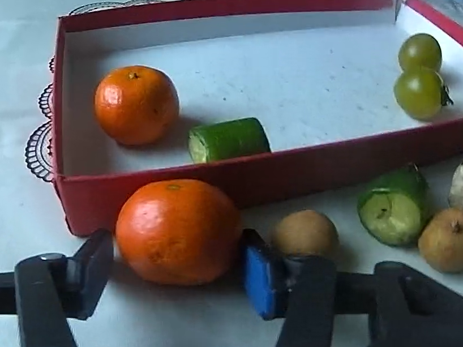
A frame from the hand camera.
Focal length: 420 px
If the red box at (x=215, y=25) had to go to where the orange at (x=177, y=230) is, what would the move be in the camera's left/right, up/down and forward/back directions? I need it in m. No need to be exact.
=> 0.03 metres left, 0.12 metres down, 0.20 metres back
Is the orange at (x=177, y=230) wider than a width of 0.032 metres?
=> Yes
